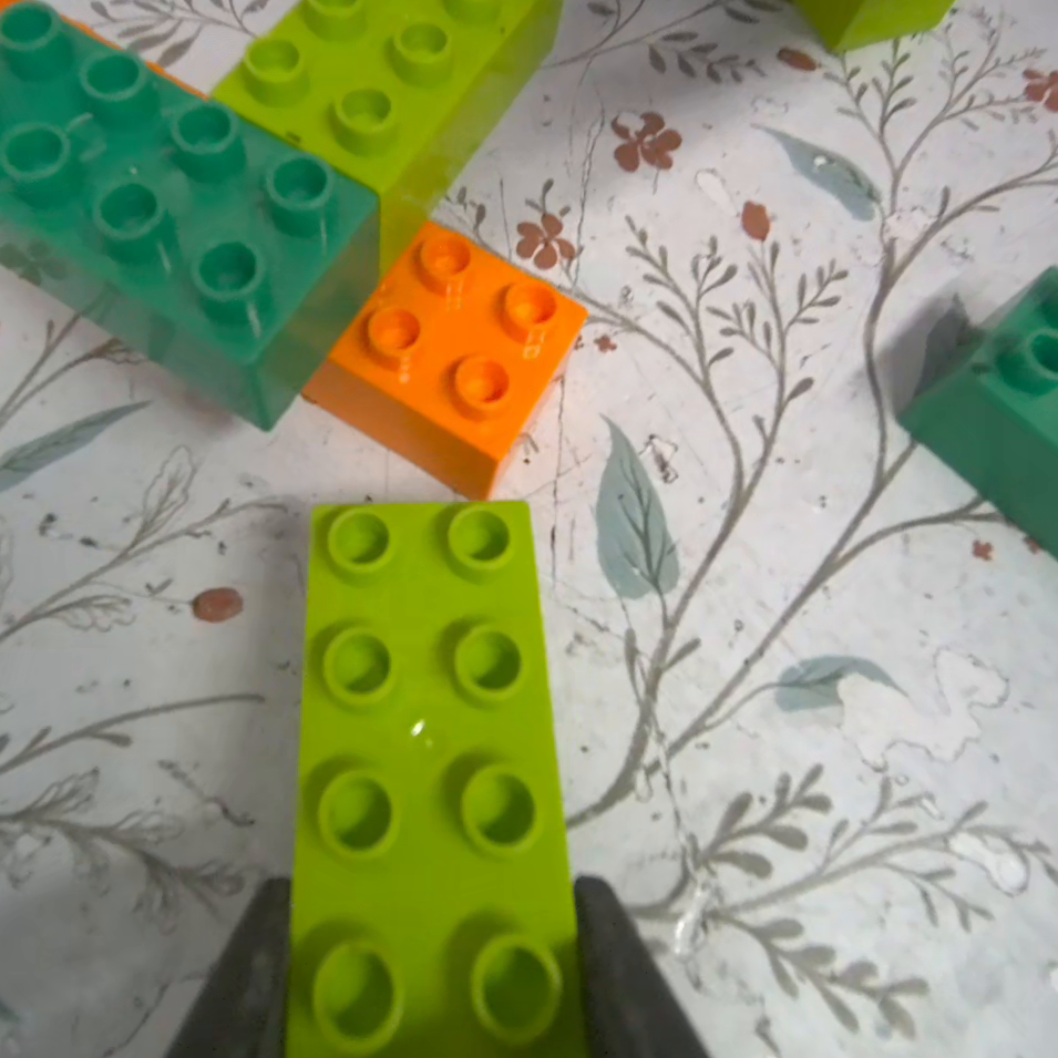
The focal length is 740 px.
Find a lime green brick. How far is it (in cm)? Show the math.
Location: (433, 920)
Opposite edges: (298, 800), (560, 788)
Apparent size = sqrt((560 - 298)^2 + (800 - 788)^2) = 262 px
Real size: about 3.0 cm
Distance from the camera = focal length * real size / apparent size = 740 * 3.0 / 262 = 8.5 cm
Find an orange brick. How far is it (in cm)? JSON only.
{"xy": [441, 370], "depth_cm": 11.4}
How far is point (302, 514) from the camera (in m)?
0.126
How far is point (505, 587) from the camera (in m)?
0.097
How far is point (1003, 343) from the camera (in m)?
0.125
